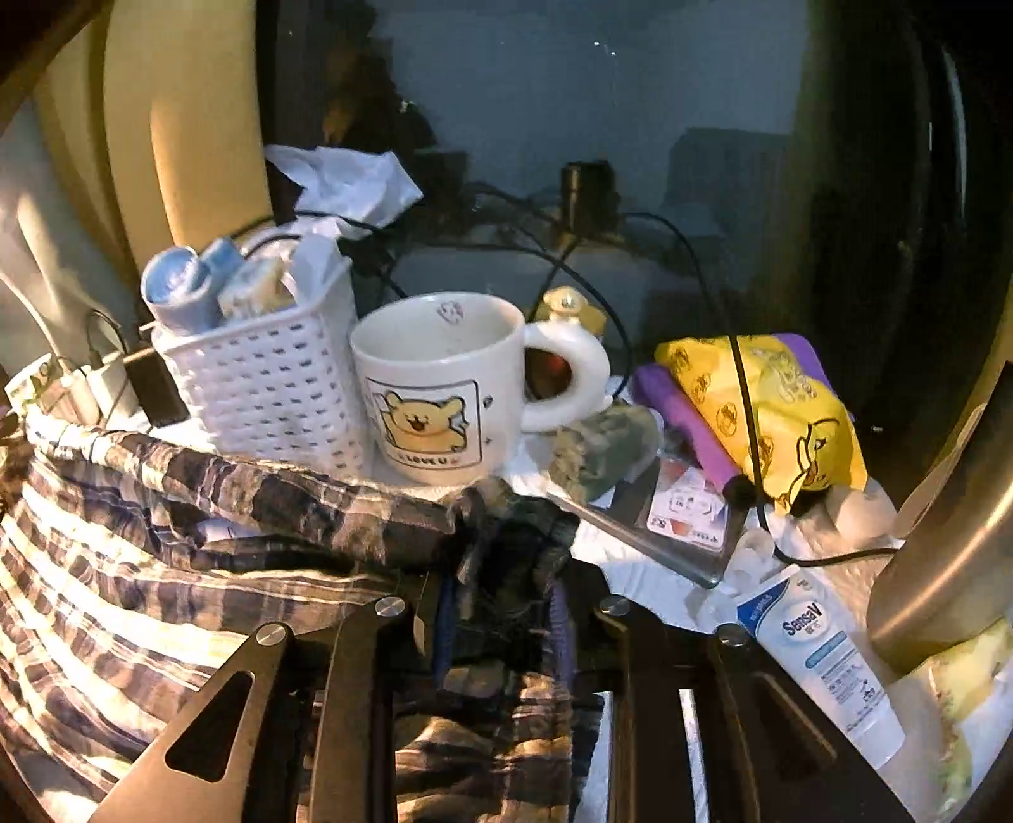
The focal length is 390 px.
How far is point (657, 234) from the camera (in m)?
0.30
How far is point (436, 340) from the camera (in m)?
0.26
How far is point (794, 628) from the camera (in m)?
0.12
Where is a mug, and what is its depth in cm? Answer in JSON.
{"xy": [455, 370], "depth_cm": 18.4}
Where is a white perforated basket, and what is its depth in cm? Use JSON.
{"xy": [269, 387], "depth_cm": 16.3}
